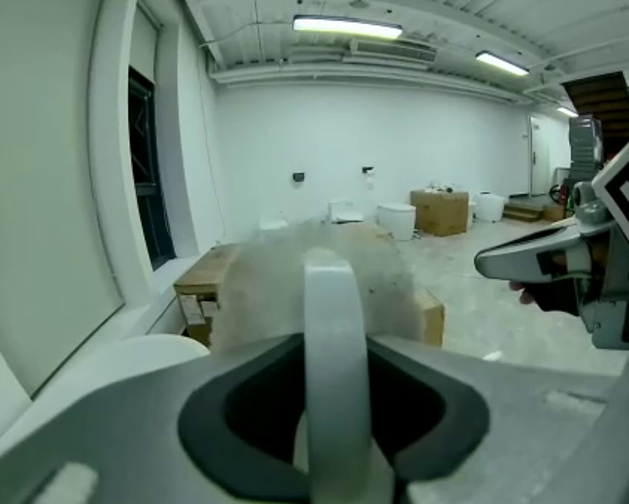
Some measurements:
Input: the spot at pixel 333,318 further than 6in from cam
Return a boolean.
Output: false
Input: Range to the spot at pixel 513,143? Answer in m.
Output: It's about 3.235m away.
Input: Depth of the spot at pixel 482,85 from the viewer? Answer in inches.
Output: Close to 97.7in.
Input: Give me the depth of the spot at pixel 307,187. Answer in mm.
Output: I'd estimate 3000mm.
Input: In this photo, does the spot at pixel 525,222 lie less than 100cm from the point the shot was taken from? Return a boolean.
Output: false
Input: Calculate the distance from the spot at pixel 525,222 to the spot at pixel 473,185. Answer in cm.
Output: That's roughly 113.1cm.
